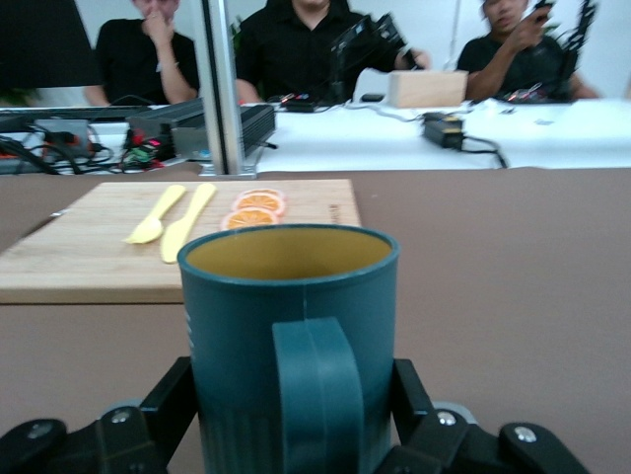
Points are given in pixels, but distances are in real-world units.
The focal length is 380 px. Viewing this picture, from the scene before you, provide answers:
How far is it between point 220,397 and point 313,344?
0.122 feet

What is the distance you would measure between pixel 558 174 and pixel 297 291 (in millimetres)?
590

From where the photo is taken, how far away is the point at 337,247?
0.528ft

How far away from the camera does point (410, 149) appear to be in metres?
0.716

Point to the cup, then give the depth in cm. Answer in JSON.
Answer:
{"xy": [238, 305], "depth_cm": 10.4}

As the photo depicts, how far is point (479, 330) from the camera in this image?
0.889 feet

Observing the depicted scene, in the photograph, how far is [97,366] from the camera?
245 mm

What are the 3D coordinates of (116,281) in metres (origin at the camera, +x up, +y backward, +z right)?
(-0.032, -0.303, -0.161)

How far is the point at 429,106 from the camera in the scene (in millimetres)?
1182

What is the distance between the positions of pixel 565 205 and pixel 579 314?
0.742 ft

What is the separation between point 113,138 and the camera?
2.627 ft

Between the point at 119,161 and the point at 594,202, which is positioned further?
the point at 119,161

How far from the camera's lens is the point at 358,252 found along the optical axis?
15.5 cm

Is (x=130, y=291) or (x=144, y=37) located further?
(x=144, y=37)

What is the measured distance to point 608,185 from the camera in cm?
52.0

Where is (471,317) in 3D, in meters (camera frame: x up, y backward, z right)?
(-0.057, -0.283, 0.114)

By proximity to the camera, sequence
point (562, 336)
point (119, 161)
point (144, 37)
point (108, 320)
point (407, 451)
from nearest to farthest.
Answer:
1. point (407, 451)
2. point (562, 336)
3. point (108, 320)
4. point (119, 161)
5. point (144, 37)

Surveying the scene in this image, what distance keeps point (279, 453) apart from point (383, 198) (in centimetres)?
39.9
